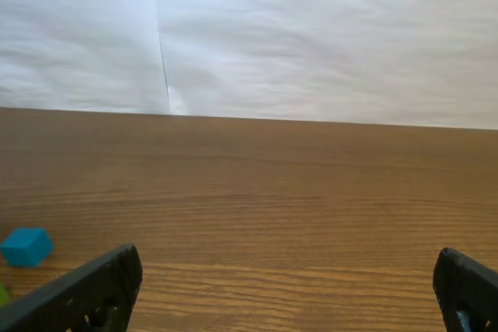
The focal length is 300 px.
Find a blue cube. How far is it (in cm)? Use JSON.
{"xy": [26, 246], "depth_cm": 28.9}
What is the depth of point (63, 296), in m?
0.068
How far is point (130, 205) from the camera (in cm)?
38.6
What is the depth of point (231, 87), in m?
0.602
